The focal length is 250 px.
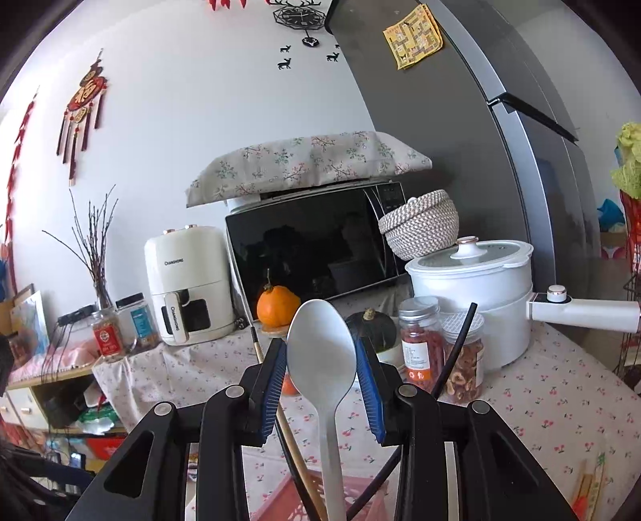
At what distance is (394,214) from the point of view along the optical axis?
43.5cm

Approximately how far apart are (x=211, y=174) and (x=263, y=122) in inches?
20.16

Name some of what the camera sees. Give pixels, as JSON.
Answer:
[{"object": "spoon", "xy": [321, 353]}]

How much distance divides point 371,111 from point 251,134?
500mm

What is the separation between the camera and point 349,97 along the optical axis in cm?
84.5

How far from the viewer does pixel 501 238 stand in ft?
1.663

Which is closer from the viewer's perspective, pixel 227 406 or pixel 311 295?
pixel 227 406

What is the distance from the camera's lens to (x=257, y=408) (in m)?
0.071

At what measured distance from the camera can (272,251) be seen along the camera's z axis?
0.528 m

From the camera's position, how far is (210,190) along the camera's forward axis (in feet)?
1.429

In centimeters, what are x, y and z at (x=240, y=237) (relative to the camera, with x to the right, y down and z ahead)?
(-17.7, -9.6, 50.5)

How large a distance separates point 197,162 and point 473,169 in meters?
0.896

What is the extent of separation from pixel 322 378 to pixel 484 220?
2.113ft

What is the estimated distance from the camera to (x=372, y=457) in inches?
9.35

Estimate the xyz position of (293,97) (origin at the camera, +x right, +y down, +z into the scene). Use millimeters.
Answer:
(-116, -748, 792)

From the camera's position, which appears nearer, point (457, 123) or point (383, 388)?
point (383, 388)

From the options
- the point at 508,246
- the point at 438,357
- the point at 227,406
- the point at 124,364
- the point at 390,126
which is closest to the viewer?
the point at 227,406

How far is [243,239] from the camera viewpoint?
1.664 ft
